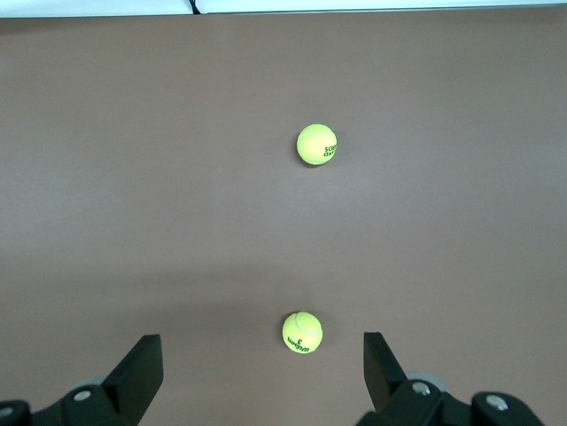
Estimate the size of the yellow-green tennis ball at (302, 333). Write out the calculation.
Physical span ≈ 6.4 cm
Edges: (302, 311), (302, 352)
Span in pixels = 352 − 311 = 41 px
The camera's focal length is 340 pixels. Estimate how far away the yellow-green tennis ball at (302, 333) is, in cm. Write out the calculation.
Depth = focal length × physical span / span in pixels = 340 × 6.4 / 41 = 53.1 cm
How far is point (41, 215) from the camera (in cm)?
60.4
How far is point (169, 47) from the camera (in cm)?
61.3
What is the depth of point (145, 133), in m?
0.610
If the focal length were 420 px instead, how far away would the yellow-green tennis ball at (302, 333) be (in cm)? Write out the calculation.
Depth = focal length × physical span / span in pixels = 420 × 6.4 / 41 = 65.6 cm
